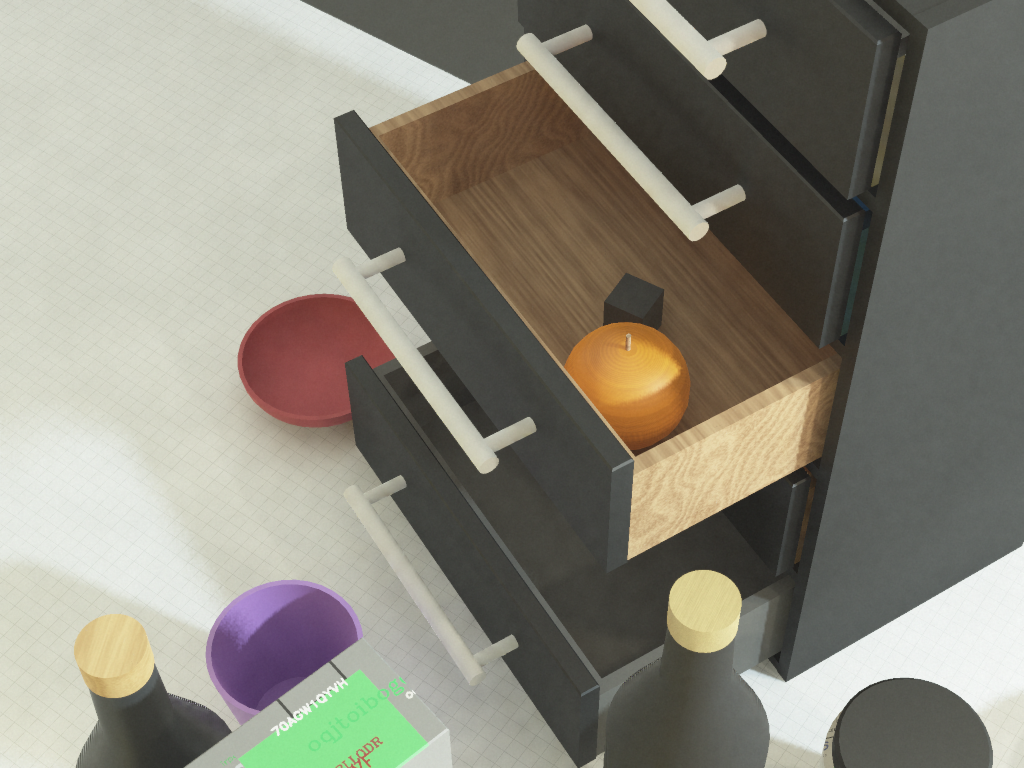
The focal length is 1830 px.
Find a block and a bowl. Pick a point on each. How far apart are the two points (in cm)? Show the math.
Block: at (634, 303), depth ≈ 94.4 cm
Bowl: at (307, 358), depth ≈ 122.2 cm
Offset across the image ≈ 20.1 cm
Depth offset = 122.2 - 94.4 = 27.8 cm
Total distance = √(offset across the image² + depth offset²) = √(20.1² + 27.8²) = 34.3 cm
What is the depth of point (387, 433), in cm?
108.5
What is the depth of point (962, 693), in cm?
106.8
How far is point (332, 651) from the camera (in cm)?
104.8
